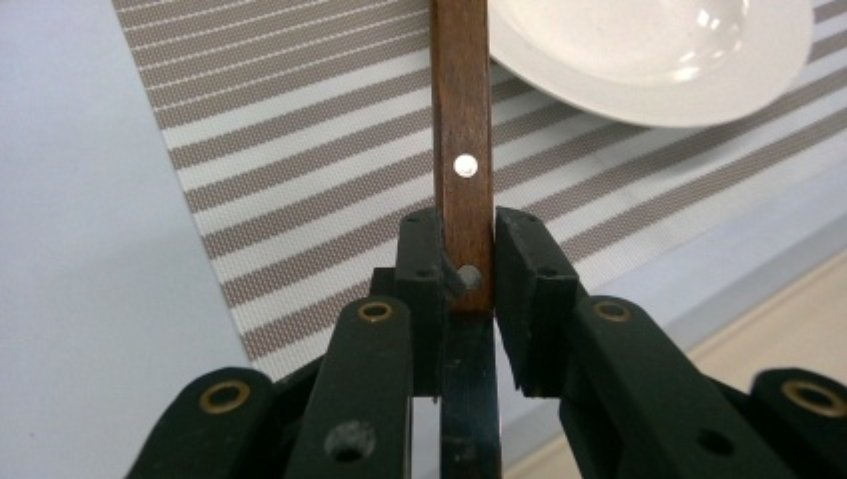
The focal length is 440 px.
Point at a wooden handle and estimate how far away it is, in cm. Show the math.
Position in the image: (474, 204)
Edge pixels: (436, 156), (489, 154)
Apparent size = sqrt((489 - 436)**2 + (156 - 154)**2) = 53 px
Physical size ~ 1.2 cm
Depth = focal length * physical size / apparent size = 440 * 1.2 / 53 = 10.0 cm
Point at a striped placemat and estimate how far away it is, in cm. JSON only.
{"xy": [286, 82], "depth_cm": 21.3}
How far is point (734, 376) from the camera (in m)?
0.186
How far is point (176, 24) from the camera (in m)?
0.218
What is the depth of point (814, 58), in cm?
26.8
